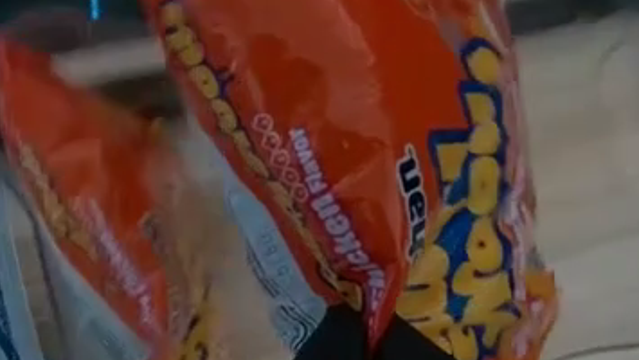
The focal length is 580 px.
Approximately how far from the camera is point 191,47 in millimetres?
100

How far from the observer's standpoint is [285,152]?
0.10 metres

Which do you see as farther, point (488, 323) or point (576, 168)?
point (576, 168)

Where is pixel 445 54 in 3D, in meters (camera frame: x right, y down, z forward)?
(0.022, -0.022, 0.106)

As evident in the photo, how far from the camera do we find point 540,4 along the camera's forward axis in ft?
1.14

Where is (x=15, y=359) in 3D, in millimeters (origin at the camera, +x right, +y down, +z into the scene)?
(-125, 73, 230)

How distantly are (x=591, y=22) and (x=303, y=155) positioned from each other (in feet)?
1.06

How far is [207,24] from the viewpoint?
9.8 cm

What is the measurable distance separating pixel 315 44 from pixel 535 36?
289mm

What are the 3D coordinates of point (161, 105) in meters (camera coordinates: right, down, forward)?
(-0.078, -0.036, 0.291)

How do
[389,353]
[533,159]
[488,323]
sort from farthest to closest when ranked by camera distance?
[533,159]
[488,323]
[389,353]

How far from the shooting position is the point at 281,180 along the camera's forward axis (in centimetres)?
9.7

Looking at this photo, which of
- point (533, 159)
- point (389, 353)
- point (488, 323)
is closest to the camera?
point (389, 353)

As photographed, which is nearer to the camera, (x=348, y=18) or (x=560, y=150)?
(x=348, y=18)

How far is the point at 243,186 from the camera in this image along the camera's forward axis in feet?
0.34

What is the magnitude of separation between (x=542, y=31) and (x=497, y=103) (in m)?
0.26

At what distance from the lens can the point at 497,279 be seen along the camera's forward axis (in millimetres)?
115

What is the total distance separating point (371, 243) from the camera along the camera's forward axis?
9.5cm

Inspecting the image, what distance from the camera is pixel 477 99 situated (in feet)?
0.36

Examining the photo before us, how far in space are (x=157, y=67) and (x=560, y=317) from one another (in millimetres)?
252

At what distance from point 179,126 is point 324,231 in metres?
0.21

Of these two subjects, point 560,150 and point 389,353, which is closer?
point 389,353

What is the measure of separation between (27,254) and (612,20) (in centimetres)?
35.2
